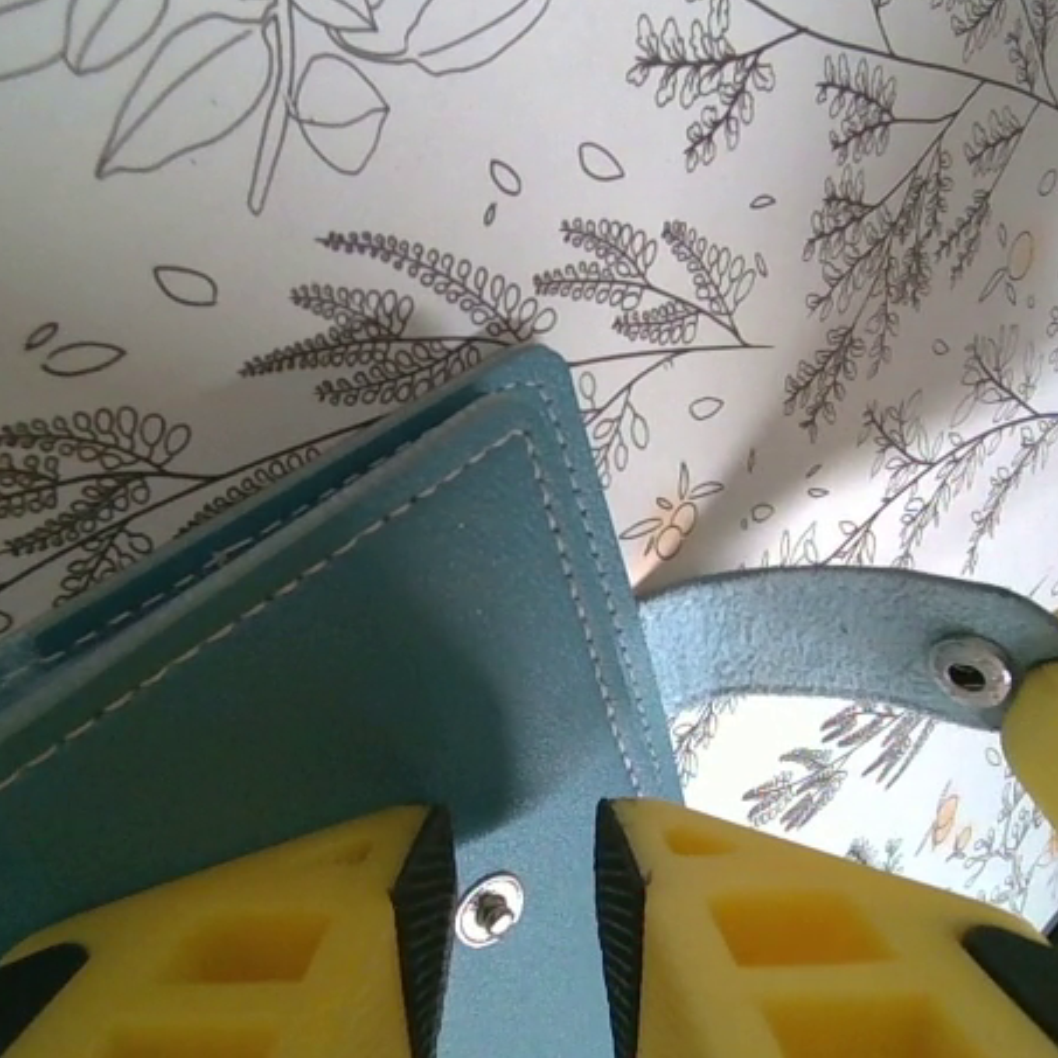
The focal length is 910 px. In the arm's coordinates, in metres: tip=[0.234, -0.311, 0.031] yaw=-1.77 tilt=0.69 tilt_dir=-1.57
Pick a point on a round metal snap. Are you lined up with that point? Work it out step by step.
Round metal snap: at (489, 909)
Where the gripper would land, going straight down: (497, 816)
Error right in the picture ~ -0.002 m
Error up in the picture ~ -0.013 m
Picture right, in the arm's axes = (cos(yaw), sin(yaw)) = (cos(-1.77), sin(-1.77)) = (-0.198, -0.980)
Picture up, in the arm's axes = (-sin(yaw), cos(yaw)) = (0.980, -0.198)
Move = error right * picture right + error up * picture up = -0.002 * (-0.198, -0.980) + (-0.013) * (0.980, -0.198) = (-0.012, 0.005) m
New position = tip + move = (0.234, -0.311) + (-0.012, 0.005) = (0.222, -0.306) m
Length of the move = sqrt((-0.012)**2 + 0.005**2) = 0.013 m
Lined up (within 0.02 m)? 0.013 < 0.02, so yes
